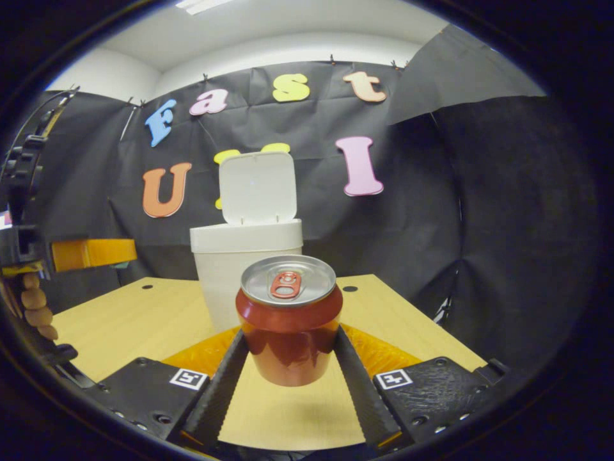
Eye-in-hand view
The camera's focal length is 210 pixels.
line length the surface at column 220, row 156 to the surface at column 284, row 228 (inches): 29.9
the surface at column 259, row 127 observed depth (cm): 84.4
